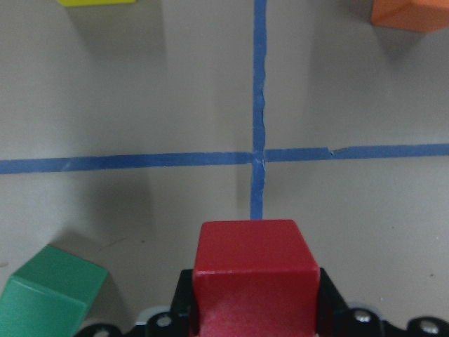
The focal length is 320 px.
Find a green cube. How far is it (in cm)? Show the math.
Location: (49, 296)
Opposite edges: (8, 280), (83, 318)
Apparent size = √((83 − 8)² + (318 − 280)²) = 84 px
Physical size ≈ 4.7 cm
Distance = focal length × physical size / apparent size = 320 × 4.7 / 84 = 17.9 cm
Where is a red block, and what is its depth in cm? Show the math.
Location: (256, 272)
Opposite edges: (193, 278), (318, 278)
Apparent size = 318 − 193 = 125 px
Physical size ≈ 5.1 cm
Distance = focal length × physical size / apparent size = 320 × 5.1 / 125 = 13.1 cm
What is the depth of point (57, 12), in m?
0.20
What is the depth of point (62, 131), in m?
0.21
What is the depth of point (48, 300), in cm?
18.6
